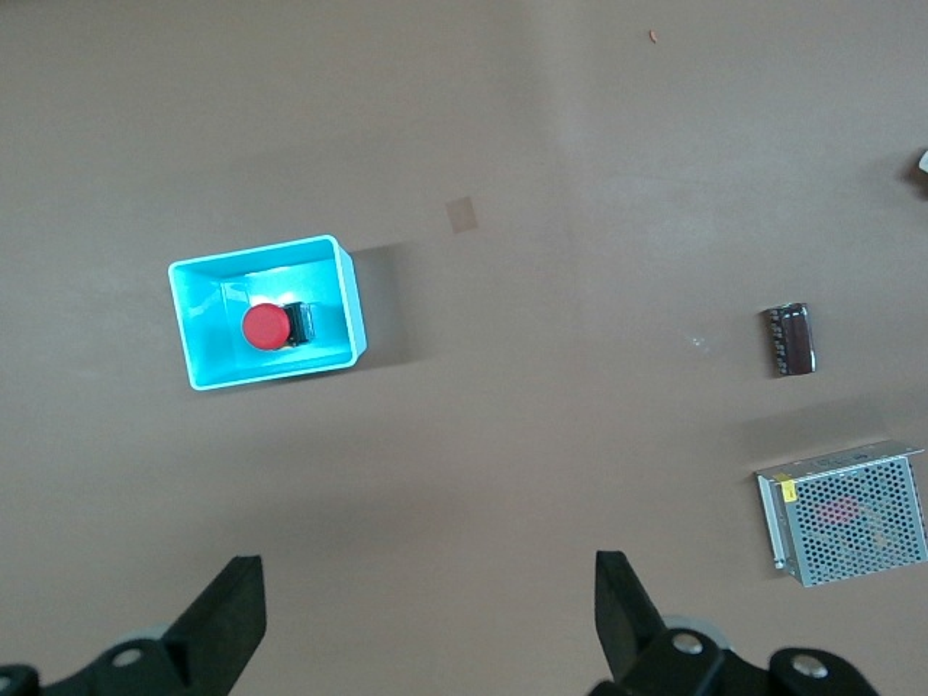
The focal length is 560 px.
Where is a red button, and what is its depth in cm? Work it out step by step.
Position in the image: (266, 325)
Edges: (242, 326), (290, 326)
Apparent size = 290 - 242 = 48 px
Real size ≈ 4.0 cm
Distance from the camera = focal length · real size / apparent size = 560 · 4.0 / 48 = 46.7 cm
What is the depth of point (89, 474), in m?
0.554
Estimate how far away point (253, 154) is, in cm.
52.3
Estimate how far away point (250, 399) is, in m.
0.540
